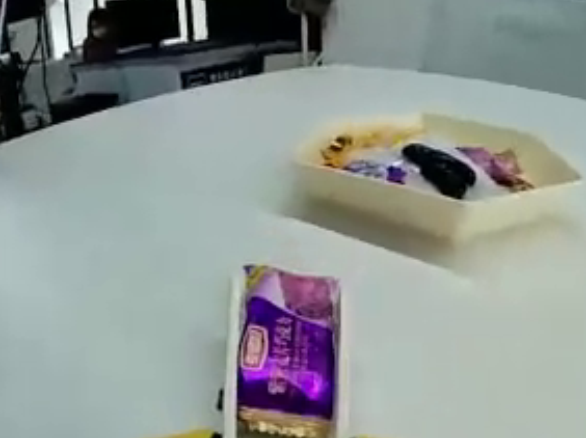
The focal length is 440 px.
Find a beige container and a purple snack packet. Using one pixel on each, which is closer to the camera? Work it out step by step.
Beige container: pixel (451, 219), depth ≈ 20.9 cm
Purple snack packet: pixel (289, 310), depth ≈ 15.0 cm
Compare the depths: 15.0 < 20.9
Answer: purple snack packet
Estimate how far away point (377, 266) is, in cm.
22.0
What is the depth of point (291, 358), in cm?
13.6
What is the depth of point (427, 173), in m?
0.245
